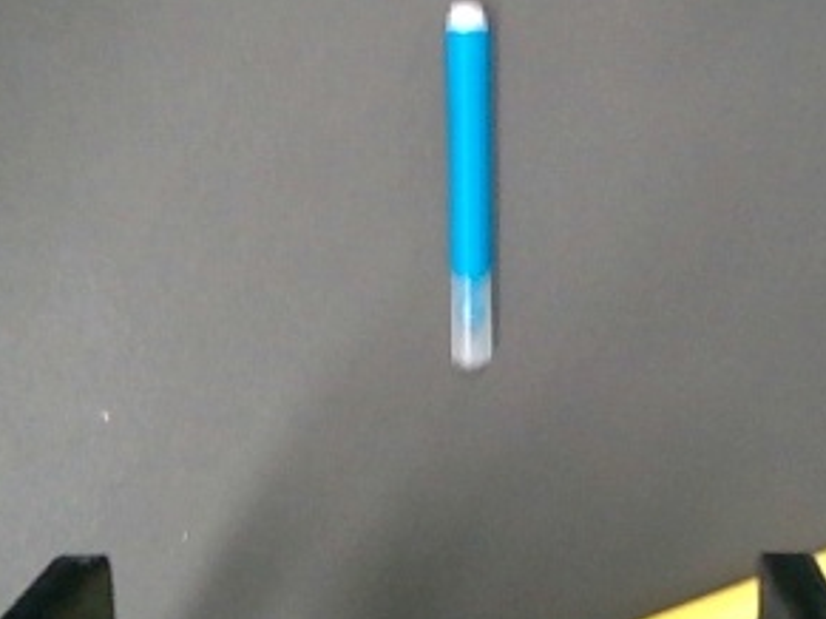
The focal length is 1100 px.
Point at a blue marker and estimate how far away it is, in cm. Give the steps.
Location: (464, 44)
Edges: (467, 1), (474, 367)
Size in pixels = sqrt((474 - 467)**2 + (367 - 1)**2) = 366 px
True size ~ 13.8 cm
Distance from the camera = focal length * true size / size in pixels = 1100 * 13.8 / 366 = 41.5 cm
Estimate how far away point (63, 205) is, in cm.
41.4
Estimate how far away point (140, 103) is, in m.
0.407
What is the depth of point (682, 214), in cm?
41.6
